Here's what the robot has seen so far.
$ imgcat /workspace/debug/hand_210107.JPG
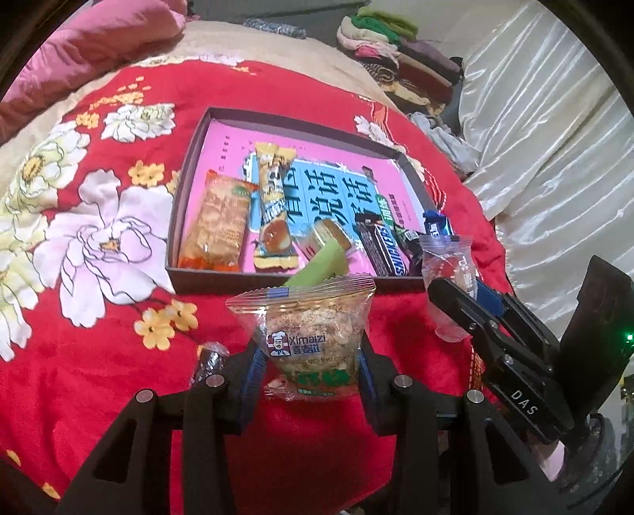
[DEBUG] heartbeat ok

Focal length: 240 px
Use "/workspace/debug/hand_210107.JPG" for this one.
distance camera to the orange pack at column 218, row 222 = 17.1 centimeters.
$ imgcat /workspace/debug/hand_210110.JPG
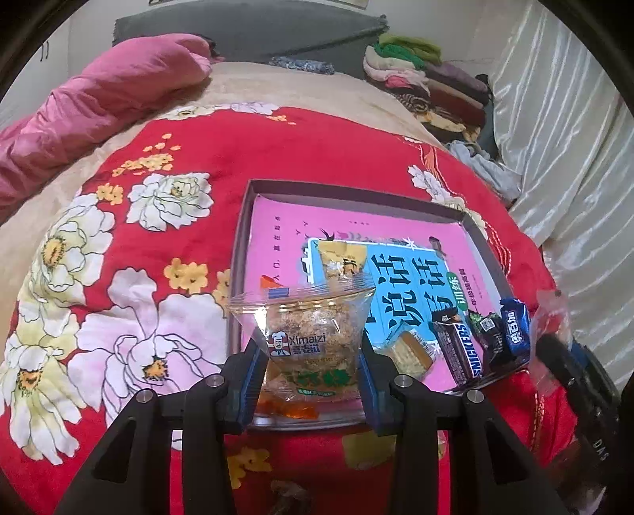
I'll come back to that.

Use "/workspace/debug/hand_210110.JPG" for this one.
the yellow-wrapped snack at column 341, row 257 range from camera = 17.5 centimeters.
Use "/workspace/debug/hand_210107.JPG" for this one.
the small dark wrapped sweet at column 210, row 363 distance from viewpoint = 13.4 centimeters.
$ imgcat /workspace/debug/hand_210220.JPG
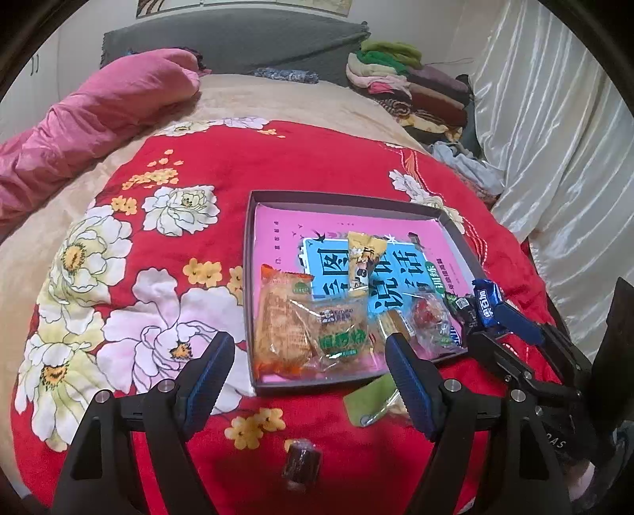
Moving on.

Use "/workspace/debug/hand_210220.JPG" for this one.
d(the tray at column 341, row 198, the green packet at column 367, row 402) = 25.1 centimeters.
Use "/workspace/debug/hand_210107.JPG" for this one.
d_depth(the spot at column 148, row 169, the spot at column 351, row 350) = 9.4 centimeters.
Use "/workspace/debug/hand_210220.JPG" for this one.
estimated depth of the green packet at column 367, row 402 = 16.3 centimeters.
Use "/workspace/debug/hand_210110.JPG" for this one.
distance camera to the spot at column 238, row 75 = 79.8 centimeters.
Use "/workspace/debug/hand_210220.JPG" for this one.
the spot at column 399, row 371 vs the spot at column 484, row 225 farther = The spot at column 484, row 225.
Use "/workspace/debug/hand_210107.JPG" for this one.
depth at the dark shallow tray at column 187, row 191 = 18.8 centimeters.
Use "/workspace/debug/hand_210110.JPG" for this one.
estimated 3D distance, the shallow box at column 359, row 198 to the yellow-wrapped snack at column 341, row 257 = 13.2 centimeters.
